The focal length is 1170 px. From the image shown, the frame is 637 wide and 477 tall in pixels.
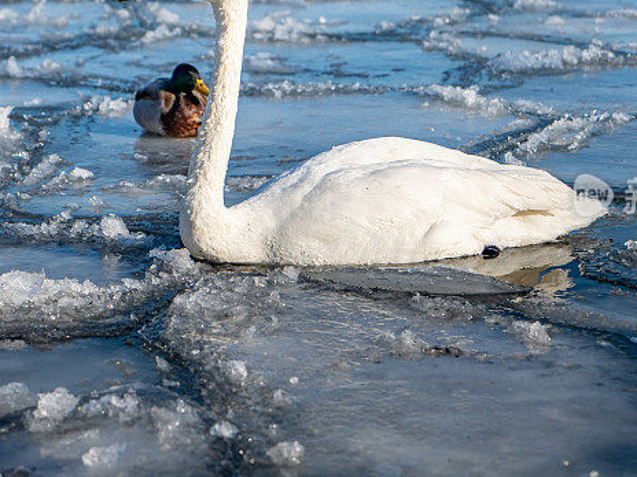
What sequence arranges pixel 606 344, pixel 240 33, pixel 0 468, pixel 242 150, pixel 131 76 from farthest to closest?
pixel 131 76, pixel 242 150, pixel 240 33, pixel 606 344, pixel 0 468

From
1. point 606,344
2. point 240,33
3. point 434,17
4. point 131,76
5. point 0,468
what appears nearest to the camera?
point 0,468

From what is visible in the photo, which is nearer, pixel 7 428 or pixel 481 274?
pixel 7 428

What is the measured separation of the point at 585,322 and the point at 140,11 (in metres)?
7.00

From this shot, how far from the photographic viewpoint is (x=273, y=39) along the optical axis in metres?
8.96

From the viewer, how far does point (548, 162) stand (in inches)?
234

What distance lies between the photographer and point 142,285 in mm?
4410

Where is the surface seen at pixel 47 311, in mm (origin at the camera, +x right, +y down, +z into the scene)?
(-963, 260, 4162)

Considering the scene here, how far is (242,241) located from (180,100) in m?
2.33

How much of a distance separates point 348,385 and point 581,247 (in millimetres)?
1596

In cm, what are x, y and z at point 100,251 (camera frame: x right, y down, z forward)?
(-90, 5, 484)

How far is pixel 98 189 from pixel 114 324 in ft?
5.67

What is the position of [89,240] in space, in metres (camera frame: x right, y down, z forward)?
(-0.97, 0.01, 4.95)

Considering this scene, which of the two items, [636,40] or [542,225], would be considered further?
[636,40]

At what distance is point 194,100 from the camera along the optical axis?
670 centimetres

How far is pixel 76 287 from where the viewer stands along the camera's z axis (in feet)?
14.1

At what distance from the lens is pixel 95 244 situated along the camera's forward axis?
491 centimetres

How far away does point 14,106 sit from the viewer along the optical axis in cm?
721

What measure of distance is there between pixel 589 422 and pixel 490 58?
5.23 metres

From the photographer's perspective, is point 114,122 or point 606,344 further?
point 114,122

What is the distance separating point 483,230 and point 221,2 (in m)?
1.40

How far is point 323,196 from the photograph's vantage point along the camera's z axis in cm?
445

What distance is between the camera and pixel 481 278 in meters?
4.47
